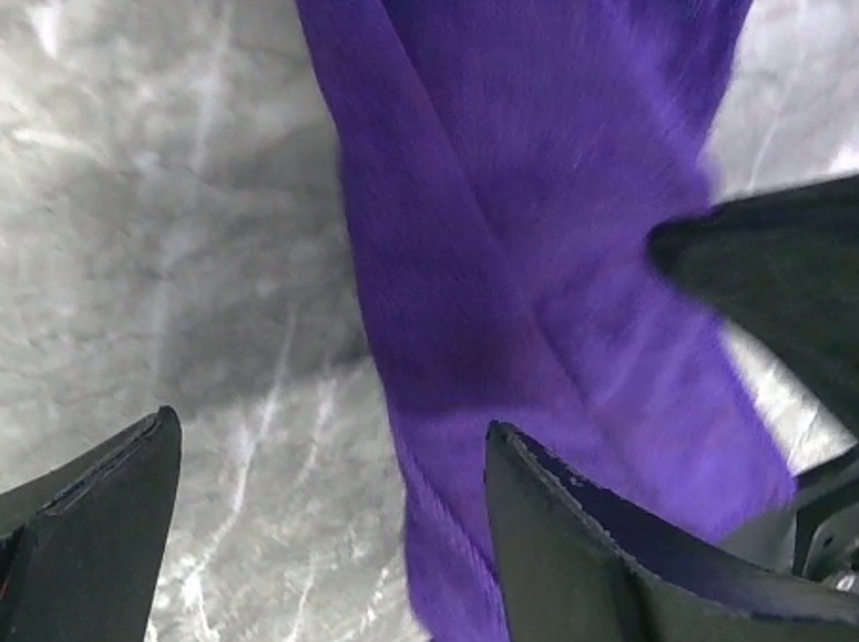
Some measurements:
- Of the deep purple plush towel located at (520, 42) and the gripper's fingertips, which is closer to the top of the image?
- The deep purple plush towel located at (520, 42).
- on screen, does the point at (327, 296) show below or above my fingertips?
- Above.
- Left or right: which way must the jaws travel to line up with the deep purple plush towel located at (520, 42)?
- Right.
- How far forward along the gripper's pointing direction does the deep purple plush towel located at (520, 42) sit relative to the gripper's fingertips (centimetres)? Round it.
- 6 cm.
